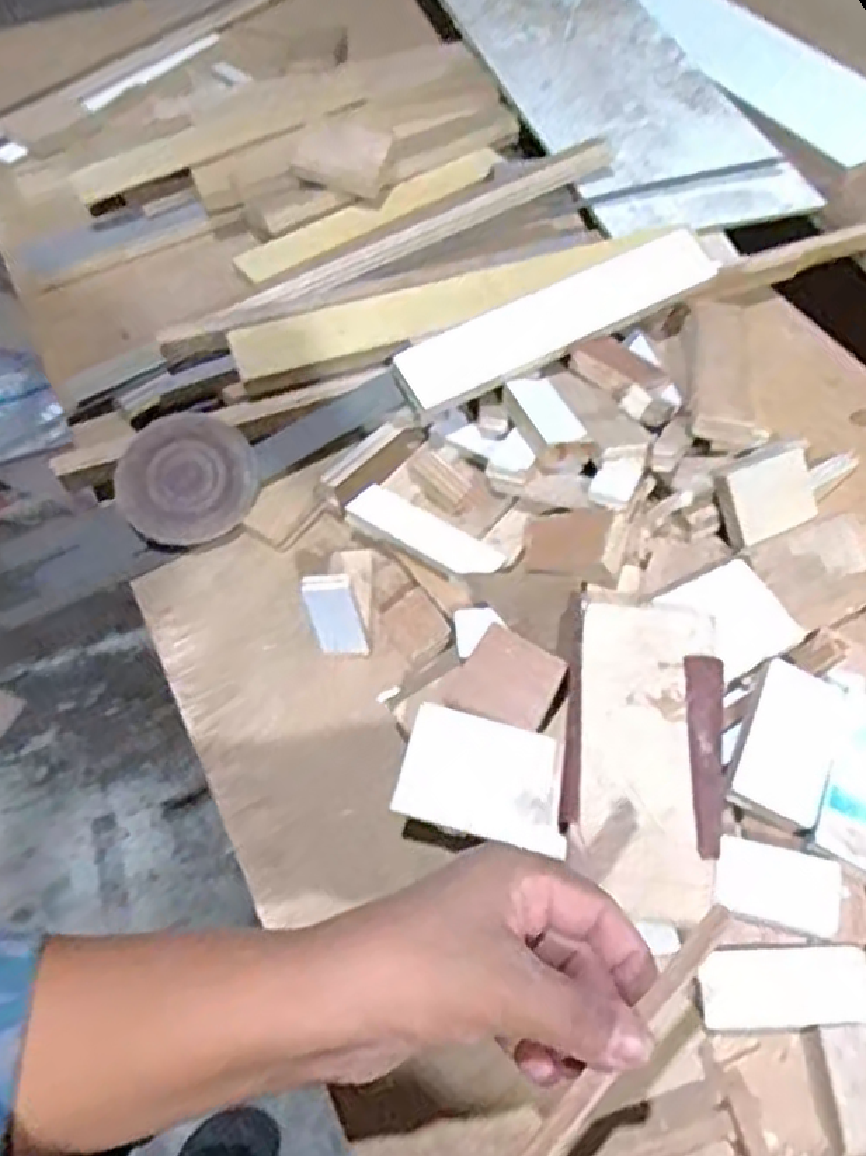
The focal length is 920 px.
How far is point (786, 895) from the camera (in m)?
0.430
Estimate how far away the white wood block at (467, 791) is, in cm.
46.4
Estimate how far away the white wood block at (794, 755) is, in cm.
47.4
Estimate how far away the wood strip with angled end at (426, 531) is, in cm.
55.5
